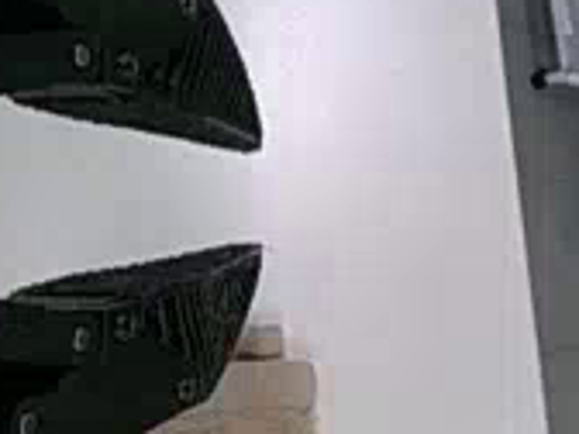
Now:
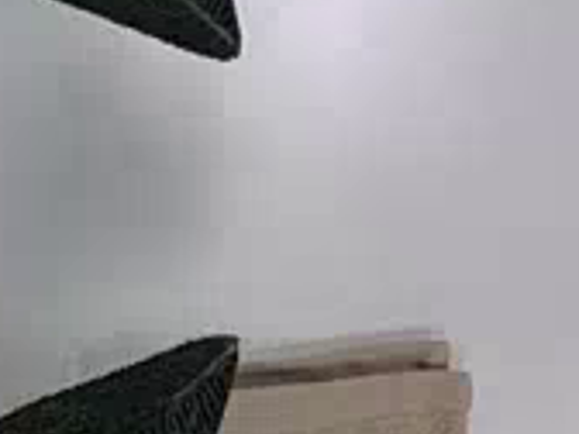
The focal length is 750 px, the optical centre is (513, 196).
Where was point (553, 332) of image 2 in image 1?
[438, 316]
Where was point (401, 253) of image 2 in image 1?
[199, 227]
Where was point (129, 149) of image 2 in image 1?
out of view
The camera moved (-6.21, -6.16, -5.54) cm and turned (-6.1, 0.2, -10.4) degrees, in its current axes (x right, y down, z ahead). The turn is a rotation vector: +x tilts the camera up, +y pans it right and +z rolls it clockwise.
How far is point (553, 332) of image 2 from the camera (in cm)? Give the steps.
Same point in image 1: (438, 316)
Lens distortion: small
Without the rotation = (438, 316) rotated by (6.1, -0.2, 10.4) degrees = (423, 220)
Disparity in x = 423 − 553 = -130 px
Pixels from centre = 423 − 513 = -90 px
Depth = (focal length × move right − pixels from centre × move ahead) / disparity = (750 × (-6.21) − (-90) × (-5.54)) / (-130) = (-4657.5 − 498.6) / (-130) = -5156.1 / (-130) = 39.7 cm
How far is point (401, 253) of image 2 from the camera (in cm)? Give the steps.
Same point in image 1: (199, 227)
Lens distortion: small
Without the rotation = (199, 227) rotated by (6.1, -0.2, 10.4) degrees = (201, 90)
Disparity in x = 201 − 401 = -200 px
Pixels from centre = 201 − 513 = -312 px
Depth = (focal length × move right − pixels from centre × move ahead) / disparity = (750 × (-6.21) − (-312) × (-5.54)) / (-200) = (-4657.5 − 1728.48) / (-200) = -6385.98 / (-200) = 31.9 cm
